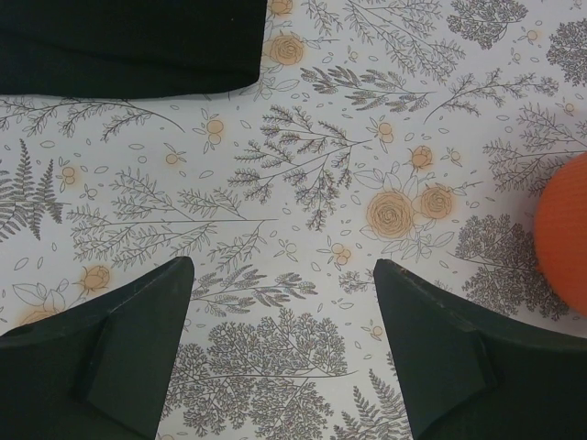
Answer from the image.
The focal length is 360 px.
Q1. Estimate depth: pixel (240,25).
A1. 27.5 centimetres.

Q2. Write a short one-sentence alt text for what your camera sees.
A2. Two dark gripper fingers above a white surface printed with leaves and flowers, with an orange rounded object and a black item at the edges.

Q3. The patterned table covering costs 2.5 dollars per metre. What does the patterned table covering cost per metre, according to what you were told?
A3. 2.5 dollars

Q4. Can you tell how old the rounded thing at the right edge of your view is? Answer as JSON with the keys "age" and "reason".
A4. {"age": null, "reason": "I can't tell its age from a photo."}

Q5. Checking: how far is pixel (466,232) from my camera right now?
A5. 29.6 centimetres.

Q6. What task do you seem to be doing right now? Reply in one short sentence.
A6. I seem to be holding my open gripper over a patterned surface, perhaps about to pick something up, but the exact task isn't clear.

